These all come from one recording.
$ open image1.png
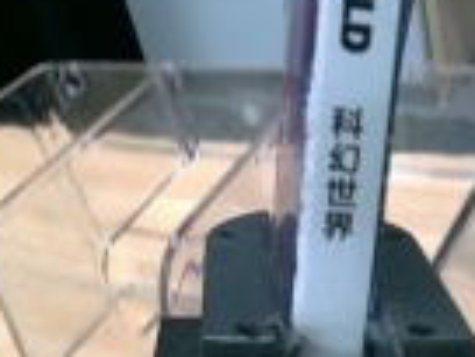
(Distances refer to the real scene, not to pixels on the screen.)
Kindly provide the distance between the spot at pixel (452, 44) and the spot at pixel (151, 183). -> roughly 55.4 in
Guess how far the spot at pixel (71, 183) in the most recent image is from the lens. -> roughly 12.5 in
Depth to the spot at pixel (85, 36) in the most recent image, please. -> roughly 73.0 in
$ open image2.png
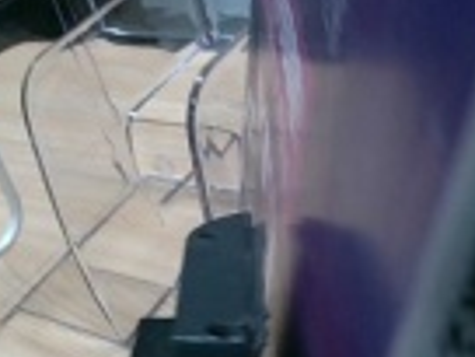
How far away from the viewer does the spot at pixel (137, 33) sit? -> roughly 15.0 in
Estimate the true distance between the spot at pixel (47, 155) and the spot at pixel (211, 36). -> roughly 4.0 in
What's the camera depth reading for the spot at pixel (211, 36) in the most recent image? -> roughly 14.7 in
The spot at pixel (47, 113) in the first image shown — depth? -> roughly 14.7 in
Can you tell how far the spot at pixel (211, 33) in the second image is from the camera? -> roughly 14.7 in
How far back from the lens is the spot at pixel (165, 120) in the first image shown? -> roughly 13.6 in
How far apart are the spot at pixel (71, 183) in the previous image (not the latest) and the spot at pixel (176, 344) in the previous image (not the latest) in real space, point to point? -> roughly 9.4 in
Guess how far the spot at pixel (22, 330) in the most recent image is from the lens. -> roughly 15.2 in
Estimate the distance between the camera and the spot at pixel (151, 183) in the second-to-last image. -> roughly 14.4 in
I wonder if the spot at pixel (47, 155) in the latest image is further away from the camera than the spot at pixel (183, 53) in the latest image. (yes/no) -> no
